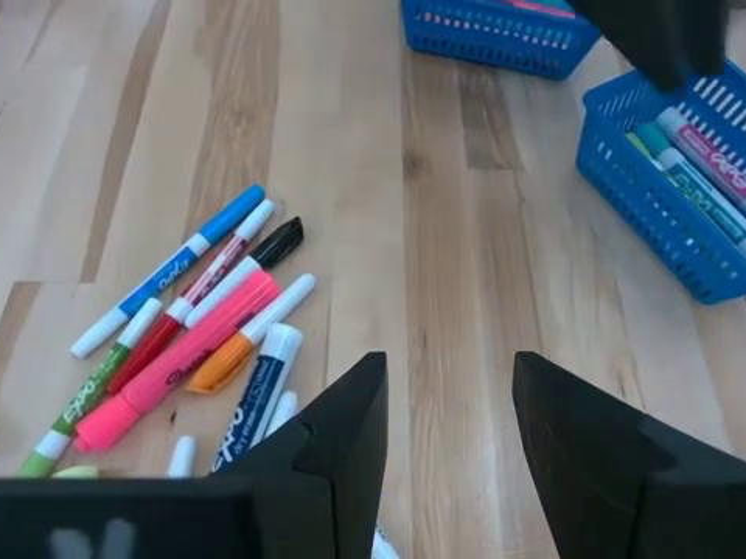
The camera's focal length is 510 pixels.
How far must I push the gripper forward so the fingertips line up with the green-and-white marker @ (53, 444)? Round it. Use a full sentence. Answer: Ignoring sideways offset, the green-and-white marker @ (53, 444) is ahead of the fingertips along the approach axis by 4 inches.
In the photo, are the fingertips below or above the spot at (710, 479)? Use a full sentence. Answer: In the photo, the fingertips are above the spot at (710, 479).
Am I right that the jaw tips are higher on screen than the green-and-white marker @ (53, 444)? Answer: Yes.
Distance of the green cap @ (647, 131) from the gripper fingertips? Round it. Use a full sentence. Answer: Distance from the claw tips to the green cap @ (647, 131) is estimated at 13 inches.
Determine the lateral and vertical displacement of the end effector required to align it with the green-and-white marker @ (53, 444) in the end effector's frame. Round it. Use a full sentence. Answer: For the TCP to aim directly at the green-and-white marker @ (53, 444), the required in-plane correction is 7 inches left and 4 inches down.
